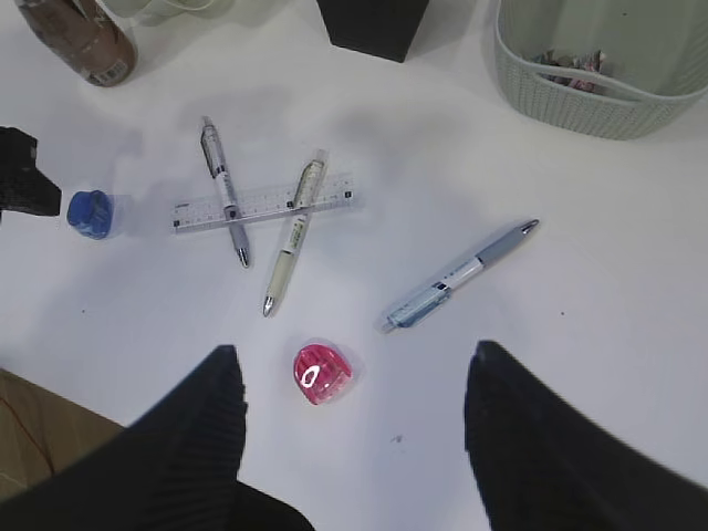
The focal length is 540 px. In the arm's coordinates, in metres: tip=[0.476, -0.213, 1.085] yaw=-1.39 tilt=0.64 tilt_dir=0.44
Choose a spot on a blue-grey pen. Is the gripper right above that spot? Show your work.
Blue-grey pen: at (431, 295)
Spot straight below the gripper: (418, 349)
Error right in the picture ~ 0.012 m
Error up in the picture ~ 0.039 m
Picture right, in the arm's axes = (cos(yaw), sin(yaw)) = (cos(-1.39), sin(-1.39)) = (0.180, -0.984)
Picture up, in the arm's axes = (-sin(yaw), cos(yaw)) = (0.984, 0.180)
Move = error right * picture right + error up * picture up = 0.012 * (0.180, -0.984) + 0.039 * (0.984, 0.180) = (0.041, -0.005) m
Goal = tip + move = (0.476, -0.213) + (0.041, -0.005) = (0.517, -0.218) m
Distance to move = sqrt(0.041**2 + (-0.005)**2) = 0.041 m
Lined up (within 0.02 m)? 0.041 >= 0.02, so no
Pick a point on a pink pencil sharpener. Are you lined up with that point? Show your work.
Pink pencil sharpener: at (323, 373)
Spot straight below the gripper: (418, 349)
Error right in the picture ~ -0.069 m
Error up in the picture ~ -0.017 m
Picture right, in the arm's axes = (cos(yaw), sin(yaw)) = (cos(-1.39), sin(-1.39)) = (0.180, -0.984)
Picture up, in the arm's axes = (-sin(yaw), cos(yaw)) = (0.984, 0.180)
Move = error right * picture right + error up * picture up = -0.069 * (0.180, -0.984) + (-0.017) * (0.984, 0.180) = (-0.029, 0.065) m
Goal = tip + move = (0.476, -0.213) + (-0.029, 0.065) = (0.447, -0.148) m
Distance to move = sqrt((-0.029)**2 + 0.065**2) = 0.071 m
Lined up (within 0.02 m)? 0.071 >= 0.02, so no
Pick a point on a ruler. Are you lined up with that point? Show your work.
Ruler: at (263, 204)
Spot straight below the gripper: (418, 349)
Error right in the picture ~ -0.127 m
Error up in the picture ~ 0.123 m
Picture right, in the arm's axes = (cos(yaw), sin(yaw)) = (cos(-1.39), sin(-1.39)) = (0.180, -0.984)
Picture up, in the arm's axes = (-sin(yaw), cos(yaw)) = (0.984, 0.180)
Move = error right * picture right + error up * picture up = -0.127 * (0.180, -0.984) + 0.123 * (0.984, 0.180) = (0.098, 0.147) m
Goal = tip + move = (0.476, -0.213) + (0.098, 0.147) = (0.574, -0.066) m
Distance to move = sqrt(0.098**2 + 0.147**2) = 0.177 m
Lined up (within 0.02 m)? 0.177 >= 0.02, so no
